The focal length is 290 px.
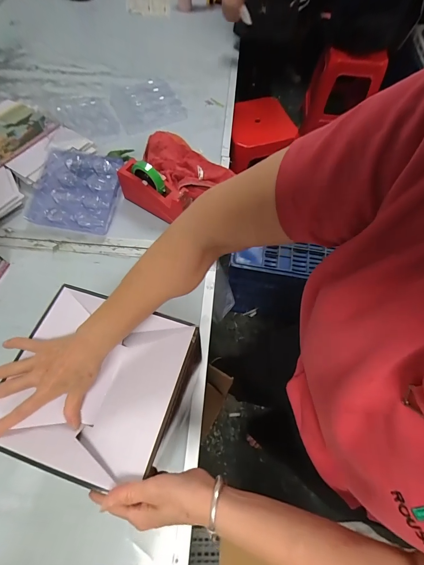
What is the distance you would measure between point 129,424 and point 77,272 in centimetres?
44.0

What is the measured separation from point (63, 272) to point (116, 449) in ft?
1.546

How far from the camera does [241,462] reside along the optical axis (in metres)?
1.079

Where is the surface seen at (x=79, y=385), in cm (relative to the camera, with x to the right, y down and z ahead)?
(-16.9, 13.0, 37.0)

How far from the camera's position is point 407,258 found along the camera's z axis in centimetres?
18.4

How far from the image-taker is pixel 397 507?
0.208m

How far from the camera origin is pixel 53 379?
0.363 meters

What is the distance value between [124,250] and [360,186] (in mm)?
642

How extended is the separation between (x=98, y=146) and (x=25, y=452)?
32.97 inches

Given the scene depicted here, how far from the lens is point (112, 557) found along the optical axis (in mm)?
484

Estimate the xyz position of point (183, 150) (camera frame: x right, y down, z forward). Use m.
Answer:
(-0.083, -0.382, 0.838)

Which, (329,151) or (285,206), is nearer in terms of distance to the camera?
(329,151)

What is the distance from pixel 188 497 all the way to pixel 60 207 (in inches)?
28.30

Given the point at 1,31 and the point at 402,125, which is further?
the point at 1,31

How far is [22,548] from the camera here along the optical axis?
1.622 feet

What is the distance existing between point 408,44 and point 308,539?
2.579 meters

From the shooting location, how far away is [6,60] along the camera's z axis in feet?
3.549

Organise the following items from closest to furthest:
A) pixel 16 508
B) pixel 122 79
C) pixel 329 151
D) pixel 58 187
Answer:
pixel 329 151
pixel 16 508
pixel 58 187
pixel 122 79

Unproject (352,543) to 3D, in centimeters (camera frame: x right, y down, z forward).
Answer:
(13.0, 24.1, 26.9)

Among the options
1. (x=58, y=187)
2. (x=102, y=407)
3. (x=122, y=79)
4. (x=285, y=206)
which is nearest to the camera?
(x=285, y=206)

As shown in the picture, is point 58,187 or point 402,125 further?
point 58,187

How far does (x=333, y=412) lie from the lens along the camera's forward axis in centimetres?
27.8

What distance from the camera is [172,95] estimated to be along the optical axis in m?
0.959
